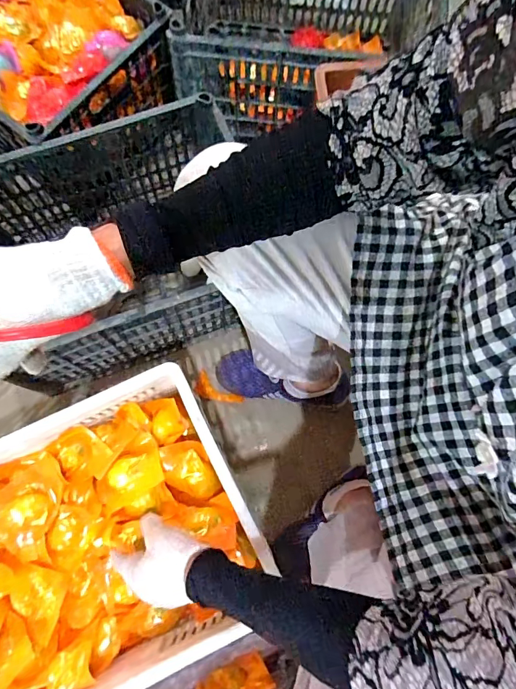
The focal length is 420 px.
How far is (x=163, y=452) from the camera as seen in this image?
0.544 metres

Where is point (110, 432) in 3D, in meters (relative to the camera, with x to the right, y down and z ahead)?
(-0.203, 0.123, 0.553)

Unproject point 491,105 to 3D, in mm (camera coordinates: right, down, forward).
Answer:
(124, -127, 235)

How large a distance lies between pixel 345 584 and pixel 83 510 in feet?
1.100

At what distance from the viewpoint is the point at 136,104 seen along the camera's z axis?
0.777 metres

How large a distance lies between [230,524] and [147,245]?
14.59 inches

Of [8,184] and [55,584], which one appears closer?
[55,584]

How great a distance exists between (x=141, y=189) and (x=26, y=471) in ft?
1.707

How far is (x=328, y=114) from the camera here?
316 millimetres

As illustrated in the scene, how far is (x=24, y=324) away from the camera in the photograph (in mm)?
263

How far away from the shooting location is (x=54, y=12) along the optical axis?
2.245ft

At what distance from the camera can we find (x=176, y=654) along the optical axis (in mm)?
435

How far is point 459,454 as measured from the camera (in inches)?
15.11

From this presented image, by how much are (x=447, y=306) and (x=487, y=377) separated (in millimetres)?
108

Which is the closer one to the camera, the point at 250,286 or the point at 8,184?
the point at 250,286

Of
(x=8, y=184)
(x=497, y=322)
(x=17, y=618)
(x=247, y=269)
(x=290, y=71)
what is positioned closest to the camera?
(x=497, y=322)

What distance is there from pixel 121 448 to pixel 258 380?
0.266 metres

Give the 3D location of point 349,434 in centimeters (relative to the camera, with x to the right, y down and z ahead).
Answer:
(16.0, 16.6, 74.4)

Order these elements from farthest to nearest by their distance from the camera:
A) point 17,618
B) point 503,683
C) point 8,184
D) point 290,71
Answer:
point 290,71
point 8,184
point 17,618
point 503,683

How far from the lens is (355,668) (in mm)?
287

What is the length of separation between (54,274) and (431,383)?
342 mm

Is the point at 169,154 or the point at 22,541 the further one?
the point at 169,154

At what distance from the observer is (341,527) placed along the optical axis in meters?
0.573
